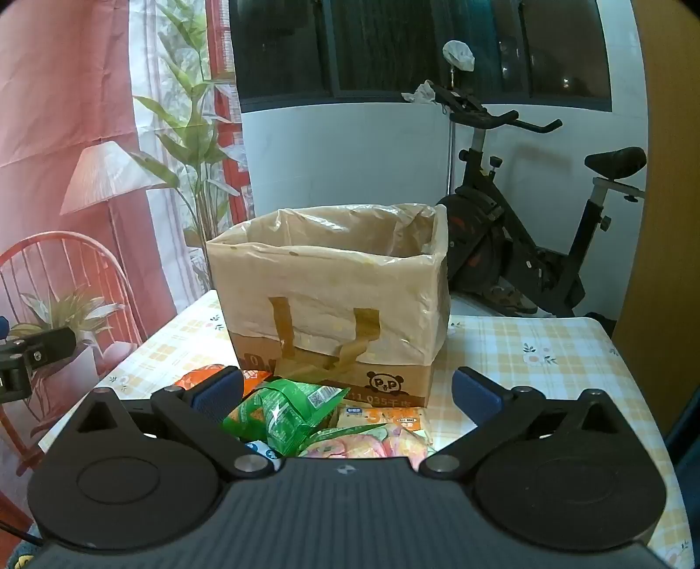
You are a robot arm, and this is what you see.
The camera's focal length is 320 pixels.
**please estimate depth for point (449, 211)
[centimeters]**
About 145.5cm.

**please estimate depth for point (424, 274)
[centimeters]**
About 30.7cm.

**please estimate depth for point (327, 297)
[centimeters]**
About 35.9cm.

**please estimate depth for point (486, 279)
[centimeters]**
About 140.0cm.

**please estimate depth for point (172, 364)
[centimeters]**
About 53.0cm.

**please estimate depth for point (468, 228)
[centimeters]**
About 137.1cm.

